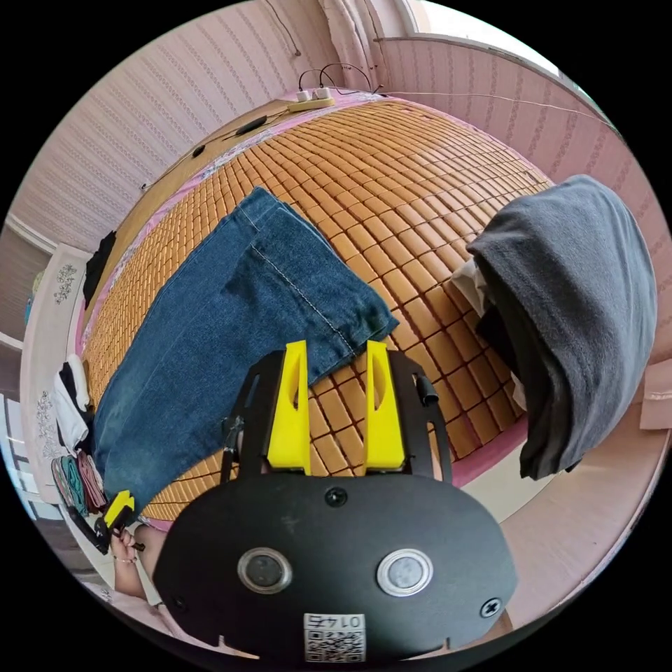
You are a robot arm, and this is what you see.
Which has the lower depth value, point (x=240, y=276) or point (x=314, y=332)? Point (x=314, y=332)
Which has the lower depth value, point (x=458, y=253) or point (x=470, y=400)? Point (x=470, y=400)
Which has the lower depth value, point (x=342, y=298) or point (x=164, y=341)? Point (x=342, y=298)
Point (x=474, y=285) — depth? 158 mm
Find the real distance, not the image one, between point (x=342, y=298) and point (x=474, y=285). 135 mm
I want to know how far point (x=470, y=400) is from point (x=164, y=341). 444 mm
